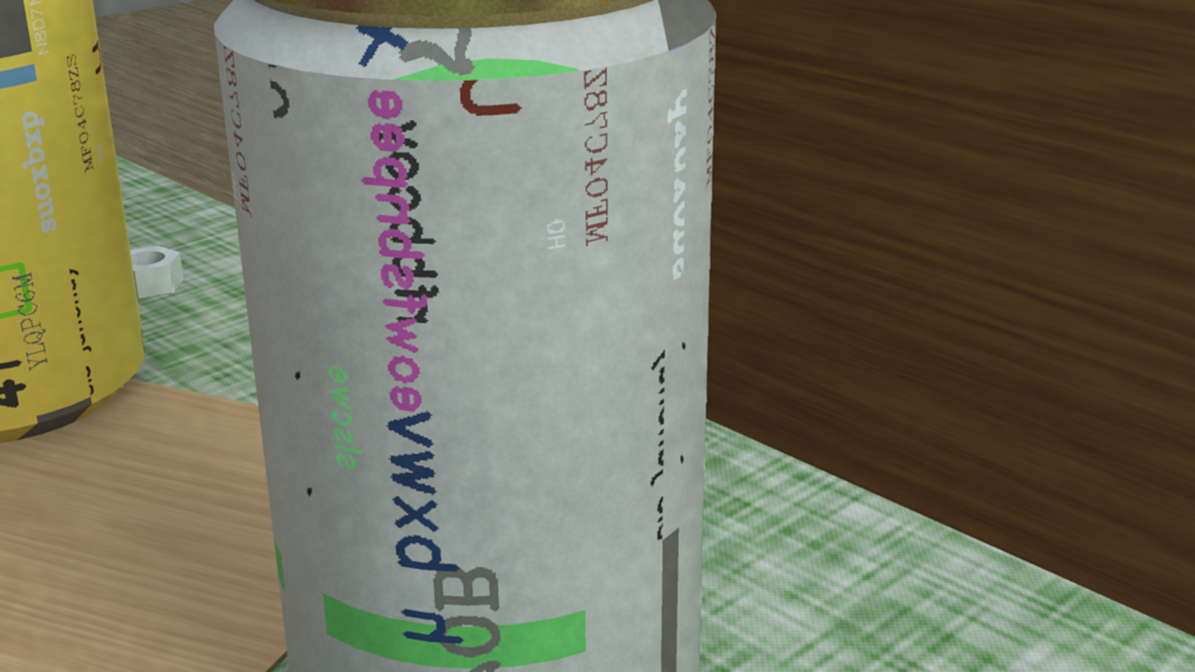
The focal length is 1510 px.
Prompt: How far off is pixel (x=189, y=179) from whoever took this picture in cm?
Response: approximately 258.1 cm

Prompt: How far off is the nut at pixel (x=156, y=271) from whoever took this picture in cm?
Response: approximately 41.1 cm

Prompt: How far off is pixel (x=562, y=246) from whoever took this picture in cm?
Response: approximately 18.9 cm

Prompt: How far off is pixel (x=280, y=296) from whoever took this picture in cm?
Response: approximately 20.0 cm

